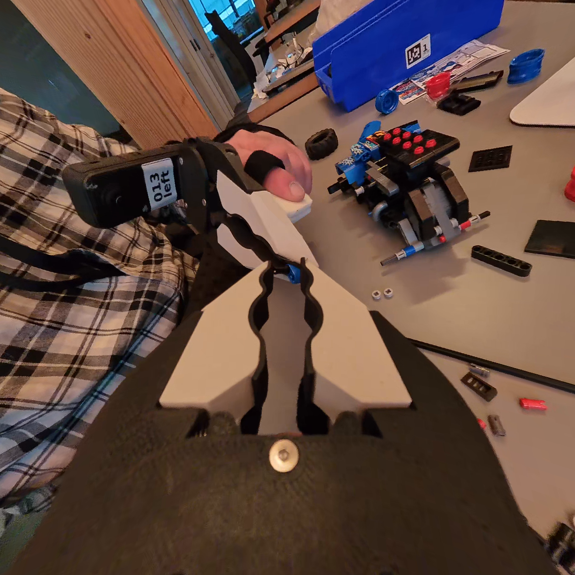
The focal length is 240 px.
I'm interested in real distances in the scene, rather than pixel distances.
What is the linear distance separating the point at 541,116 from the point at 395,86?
0.291 metres

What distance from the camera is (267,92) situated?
0.736 metres

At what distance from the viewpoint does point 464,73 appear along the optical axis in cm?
37.4

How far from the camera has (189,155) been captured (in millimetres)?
194

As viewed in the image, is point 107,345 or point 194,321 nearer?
point 194,321

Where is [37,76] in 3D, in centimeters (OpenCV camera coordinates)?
(-275.0, -232.0, 267.9)

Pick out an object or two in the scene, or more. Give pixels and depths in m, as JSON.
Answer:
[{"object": "long black axle", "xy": [501, 368], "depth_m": 0.148}, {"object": "black tyre", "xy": [322, 143], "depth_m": 0.405}, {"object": "blue pin", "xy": [293, 272], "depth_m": 0.158}, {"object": "black beam", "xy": [500, 260], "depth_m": 0.182}, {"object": "blue bin", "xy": [390, 55], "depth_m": 0.420}]

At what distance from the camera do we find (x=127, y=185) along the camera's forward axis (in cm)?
18.7

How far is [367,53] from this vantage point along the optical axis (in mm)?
414

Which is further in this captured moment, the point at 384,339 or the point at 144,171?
the point at 144,171

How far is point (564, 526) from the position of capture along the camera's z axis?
0.353 feet

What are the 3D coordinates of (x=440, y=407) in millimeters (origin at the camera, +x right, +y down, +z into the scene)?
(39, 31, 63)

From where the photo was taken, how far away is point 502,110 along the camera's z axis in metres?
0.288

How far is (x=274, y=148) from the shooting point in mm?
207

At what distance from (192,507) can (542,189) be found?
31.1 centimetres

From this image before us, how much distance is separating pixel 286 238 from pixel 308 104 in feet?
2.136

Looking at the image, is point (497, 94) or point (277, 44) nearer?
point (497, 94)

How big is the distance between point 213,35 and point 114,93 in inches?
232.82
